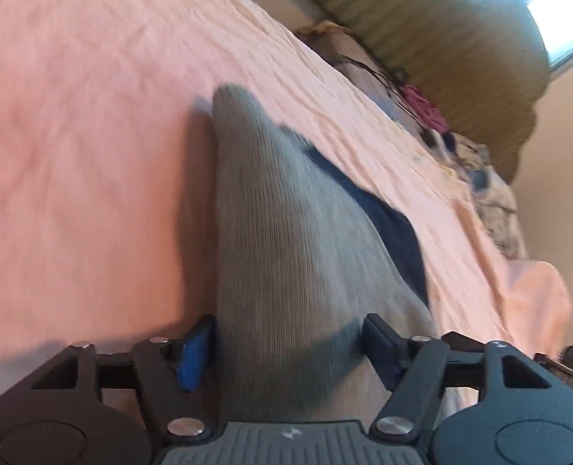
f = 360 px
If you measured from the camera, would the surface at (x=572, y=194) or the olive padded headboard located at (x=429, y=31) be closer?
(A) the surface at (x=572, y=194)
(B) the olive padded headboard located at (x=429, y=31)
B

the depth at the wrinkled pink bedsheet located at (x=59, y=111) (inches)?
6 inches

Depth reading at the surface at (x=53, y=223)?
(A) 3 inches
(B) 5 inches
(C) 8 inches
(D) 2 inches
B

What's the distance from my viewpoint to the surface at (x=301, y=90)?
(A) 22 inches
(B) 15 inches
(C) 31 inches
B

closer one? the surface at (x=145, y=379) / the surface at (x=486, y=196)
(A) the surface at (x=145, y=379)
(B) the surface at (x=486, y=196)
A

